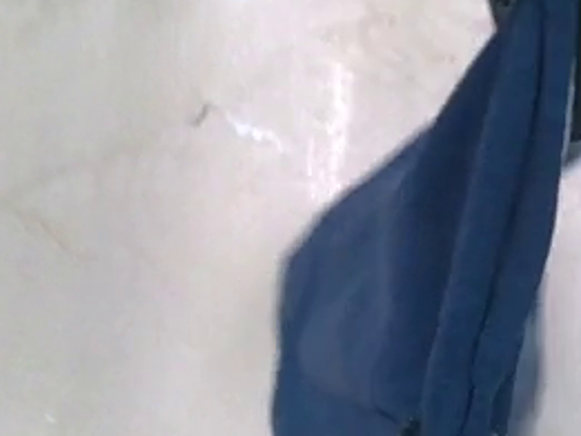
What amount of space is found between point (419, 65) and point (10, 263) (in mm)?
203

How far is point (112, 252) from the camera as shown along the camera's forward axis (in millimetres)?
448

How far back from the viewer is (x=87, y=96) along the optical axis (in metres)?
0.469

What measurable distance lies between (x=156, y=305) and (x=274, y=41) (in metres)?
0.135

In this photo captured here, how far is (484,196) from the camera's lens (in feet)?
0.393

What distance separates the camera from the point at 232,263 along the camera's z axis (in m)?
0.443

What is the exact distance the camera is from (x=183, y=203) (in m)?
0.452

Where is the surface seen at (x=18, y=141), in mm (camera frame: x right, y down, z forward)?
(-116, -33, 465)

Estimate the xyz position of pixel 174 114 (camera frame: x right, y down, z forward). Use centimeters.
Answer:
(-5.0, -4.6, 46.4)

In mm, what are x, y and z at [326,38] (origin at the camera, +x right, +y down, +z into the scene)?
(19, -84, 468)

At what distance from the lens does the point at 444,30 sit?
1.528 ft

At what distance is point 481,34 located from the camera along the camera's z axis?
0.464 metres

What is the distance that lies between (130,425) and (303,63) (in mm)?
182

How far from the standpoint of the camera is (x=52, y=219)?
1.491 feet

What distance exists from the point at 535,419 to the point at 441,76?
0.167m

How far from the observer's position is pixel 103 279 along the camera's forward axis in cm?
44.5
